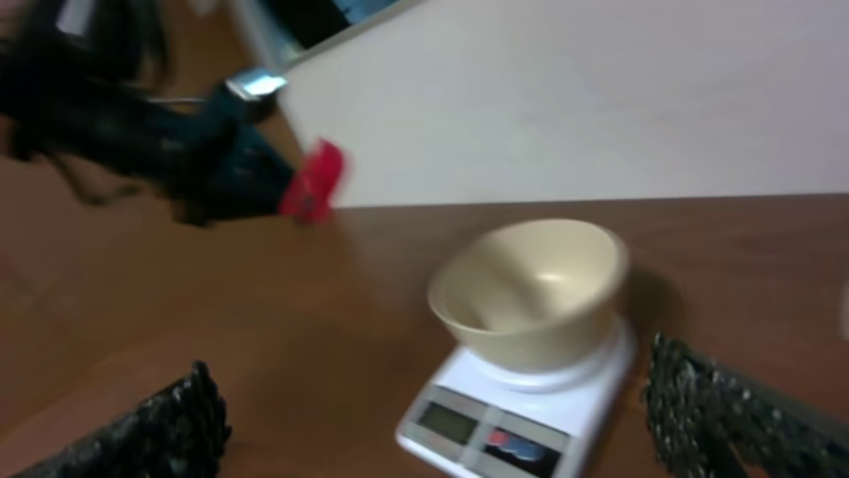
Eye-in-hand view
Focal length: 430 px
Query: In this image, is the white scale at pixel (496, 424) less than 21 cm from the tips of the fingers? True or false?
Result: false
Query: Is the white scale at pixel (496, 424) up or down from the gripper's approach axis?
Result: Move down.
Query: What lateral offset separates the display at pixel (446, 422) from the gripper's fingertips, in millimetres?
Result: Estimate: 21 mm right.
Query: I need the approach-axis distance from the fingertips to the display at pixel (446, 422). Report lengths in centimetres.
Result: About 19.7 cm.
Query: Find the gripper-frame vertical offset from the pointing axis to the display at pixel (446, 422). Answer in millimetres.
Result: The gripper should go 226 mm down.
